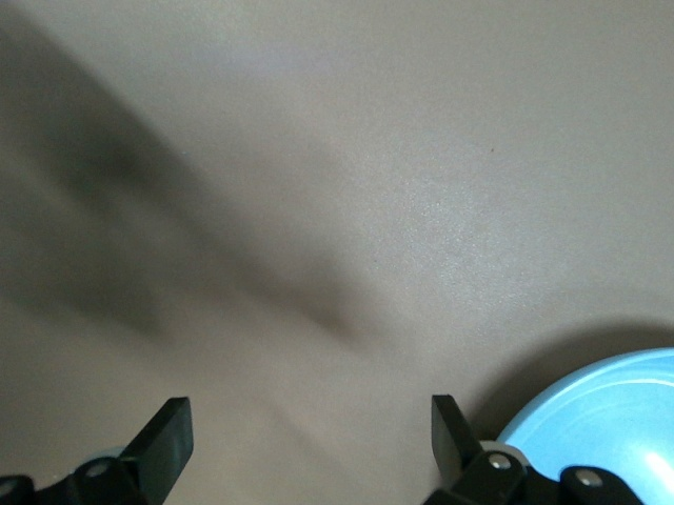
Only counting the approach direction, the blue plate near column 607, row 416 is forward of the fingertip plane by 4.3 cm.
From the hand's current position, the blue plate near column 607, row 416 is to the right.
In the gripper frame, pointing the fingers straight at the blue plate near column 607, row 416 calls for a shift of 15.1 cm right and 3.1 cm down.
